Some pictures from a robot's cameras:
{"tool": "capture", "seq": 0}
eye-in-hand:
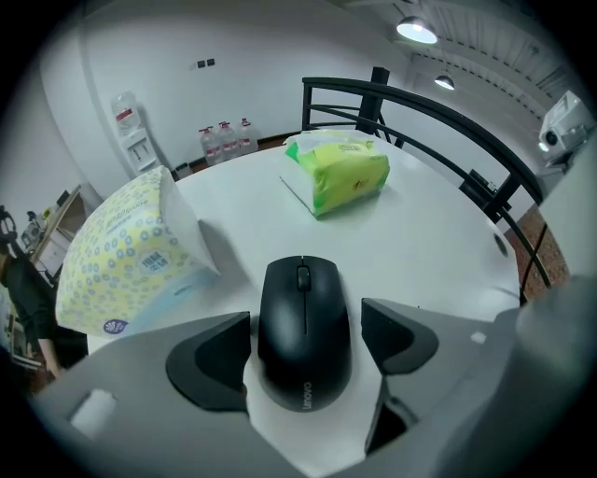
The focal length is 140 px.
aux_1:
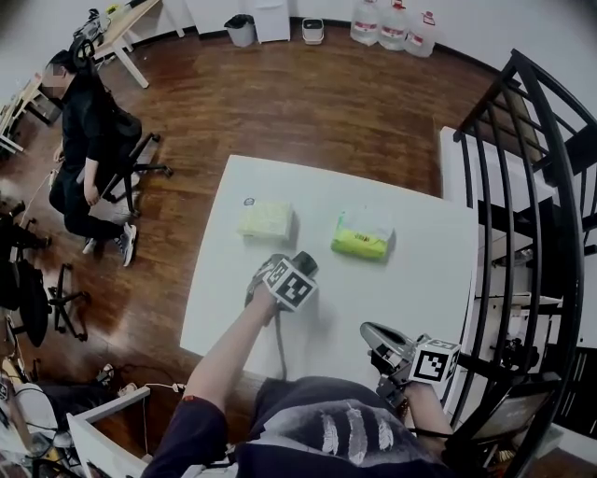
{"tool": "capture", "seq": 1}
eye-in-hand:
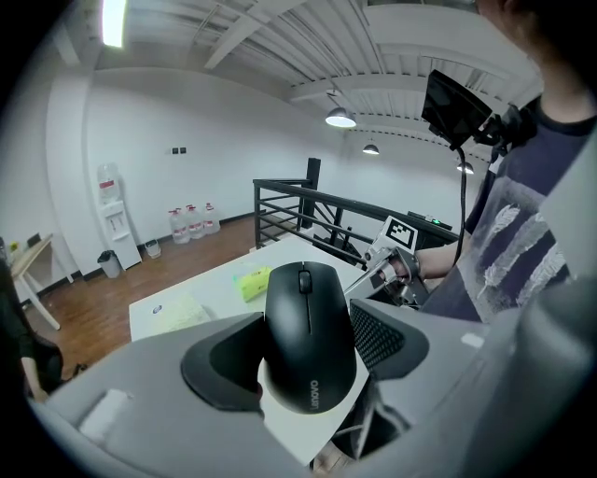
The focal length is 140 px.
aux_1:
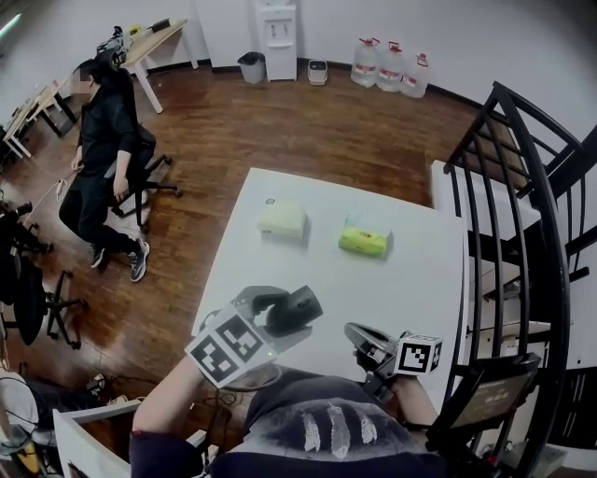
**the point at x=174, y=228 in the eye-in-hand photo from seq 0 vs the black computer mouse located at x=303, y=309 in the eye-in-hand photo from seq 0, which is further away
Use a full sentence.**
It would be the black computer mouse located at x=303, y=309 in the eye-in-hand photo from seq 0.

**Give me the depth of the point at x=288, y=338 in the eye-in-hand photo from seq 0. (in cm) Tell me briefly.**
I'd estimate 8.0 cm.

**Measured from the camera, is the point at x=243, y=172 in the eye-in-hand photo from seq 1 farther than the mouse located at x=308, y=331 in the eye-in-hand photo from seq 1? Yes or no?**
yes

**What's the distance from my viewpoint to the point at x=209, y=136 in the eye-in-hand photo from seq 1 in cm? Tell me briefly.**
The depth is 178.0 cm.

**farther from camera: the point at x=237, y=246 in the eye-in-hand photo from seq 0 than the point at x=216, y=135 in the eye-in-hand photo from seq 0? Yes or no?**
no

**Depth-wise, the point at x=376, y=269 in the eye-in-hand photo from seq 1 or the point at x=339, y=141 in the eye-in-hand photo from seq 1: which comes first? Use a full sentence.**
Pretty sure it's the point at x=376, y=269 in the eye-in-hand photo from seq 1.

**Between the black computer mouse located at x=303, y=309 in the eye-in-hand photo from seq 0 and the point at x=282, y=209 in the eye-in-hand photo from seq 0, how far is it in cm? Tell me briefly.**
I get 10.8 cm.

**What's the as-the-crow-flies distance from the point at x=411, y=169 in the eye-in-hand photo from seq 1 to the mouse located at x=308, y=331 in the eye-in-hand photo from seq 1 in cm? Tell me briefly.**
Somewhere around 548.2 cm.

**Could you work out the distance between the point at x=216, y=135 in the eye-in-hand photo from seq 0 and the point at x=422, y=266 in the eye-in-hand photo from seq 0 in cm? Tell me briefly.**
About 231.6 cm apart.

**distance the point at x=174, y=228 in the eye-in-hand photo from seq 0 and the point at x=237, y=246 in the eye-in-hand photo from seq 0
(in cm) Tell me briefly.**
They're about 6.3 cm apart.

